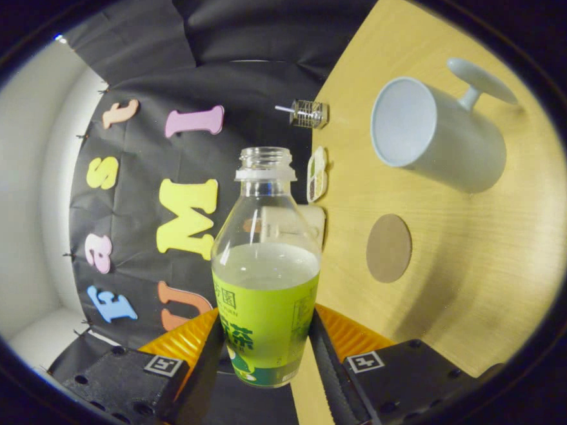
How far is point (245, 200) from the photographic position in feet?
0.339

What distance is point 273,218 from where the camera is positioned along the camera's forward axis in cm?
9.9

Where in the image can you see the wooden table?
(488, 256)

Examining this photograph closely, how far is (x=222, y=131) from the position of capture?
776mm

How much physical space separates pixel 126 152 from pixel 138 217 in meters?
0.378

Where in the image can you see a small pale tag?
(316,173)

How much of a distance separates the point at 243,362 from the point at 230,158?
0.799 meters

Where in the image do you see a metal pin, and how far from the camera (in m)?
(307, 113), 0.524 m

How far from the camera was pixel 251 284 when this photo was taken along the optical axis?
3.45 inches

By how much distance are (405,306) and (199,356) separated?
0.680ft

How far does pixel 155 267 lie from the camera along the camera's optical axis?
0.788 meters

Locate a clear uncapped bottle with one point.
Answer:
[266,267]

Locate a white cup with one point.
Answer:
[434,136]

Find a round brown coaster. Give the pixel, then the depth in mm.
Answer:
(388,249), 245 mm

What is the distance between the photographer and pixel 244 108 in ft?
2.521

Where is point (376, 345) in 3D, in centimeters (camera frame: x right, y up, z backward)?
(5.0, -7.5, -7.4)

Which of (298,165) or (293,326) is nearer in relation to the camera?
(293,326)

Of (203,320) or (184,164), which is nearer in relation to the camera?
(203,320)

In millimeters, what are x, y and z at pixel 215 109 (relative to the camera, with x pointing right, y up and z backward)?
(-282, 518, -763)

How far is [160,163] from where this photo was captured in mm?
776

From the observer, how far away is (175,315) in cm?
78.0

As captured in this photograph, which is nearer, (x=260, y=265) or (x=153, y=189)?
(x=260, y=265)
